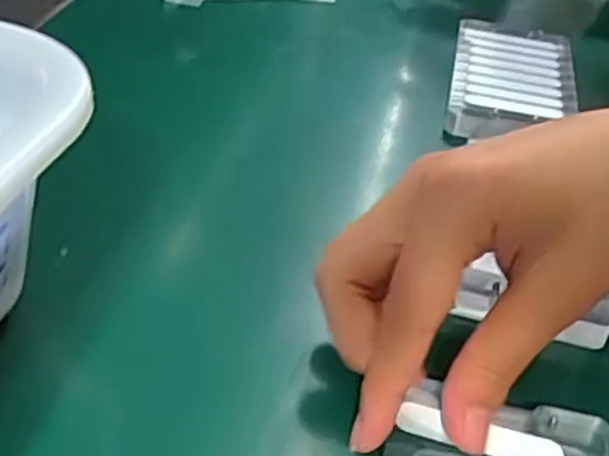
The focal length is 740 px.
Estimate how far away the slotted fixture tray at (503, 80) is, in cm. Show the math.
Edge pixels: (448, 94), (577, 94)
Physical size ≈ 7.3 cm
Apparent size = 577 - 448 = 129 px
Distance from the camera = focal length * physical size / apparent size = 740 * 7.3 / 129 = 41.9 cm
